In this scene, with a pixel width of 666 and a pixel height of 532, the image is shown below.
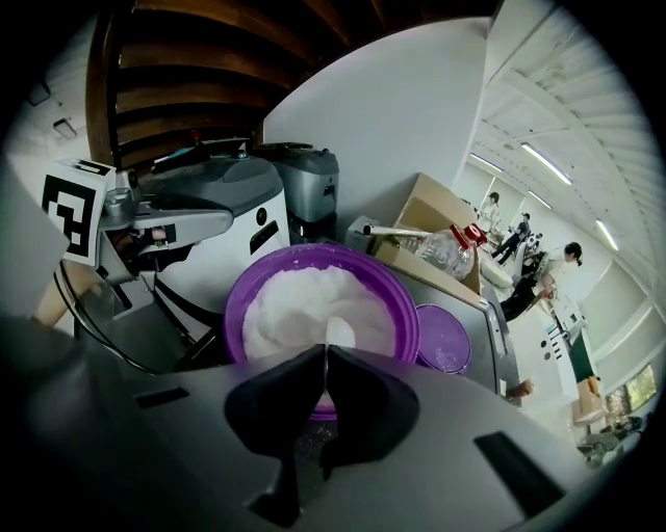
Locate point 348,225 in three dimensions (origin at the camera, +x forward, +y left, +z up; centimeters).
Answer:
(143.1, -17.0, 40.9)

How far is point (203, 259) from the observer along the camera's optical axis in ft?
1.016

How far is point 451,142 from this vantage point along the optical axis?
2.386ft

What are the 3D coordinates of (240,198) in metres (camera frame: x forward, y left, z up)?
(0.337, 0.219, 0.174)

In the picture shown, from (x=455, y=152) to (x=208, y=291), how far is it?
1.519 meters

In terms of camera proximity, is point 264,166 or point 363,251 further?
point 363,251

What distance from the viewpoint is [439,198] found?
0.884 meters

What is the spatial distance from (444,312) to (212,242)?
57.1cm

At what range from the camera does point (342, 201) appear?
131.4 cm

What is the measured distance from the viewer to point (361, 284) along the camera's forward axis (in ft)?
0.610

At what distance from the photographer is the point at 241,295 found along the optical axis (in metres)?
0.135

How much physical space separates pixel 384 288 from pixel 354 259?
0.050m

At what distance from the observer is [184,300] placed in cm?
35.6

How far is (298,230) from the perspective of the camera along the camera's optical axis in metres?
0.946

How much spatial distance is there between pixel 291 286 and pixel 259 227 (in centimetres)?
34.4

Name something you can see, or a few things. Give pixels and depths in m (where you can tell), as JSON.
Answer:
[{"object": "spoon", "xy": [338, 333]}, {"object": "bowl", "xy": [312, 291], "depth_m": 0.172}]

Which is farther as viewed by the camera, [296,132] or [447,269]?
[296,132]

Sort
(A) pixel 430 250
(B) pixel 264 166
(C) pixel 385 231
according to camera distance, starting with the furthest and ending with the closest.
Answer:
1. (A) pixel 430 250
2. (C) pixel 385 231
3. (B) pixel 264 166
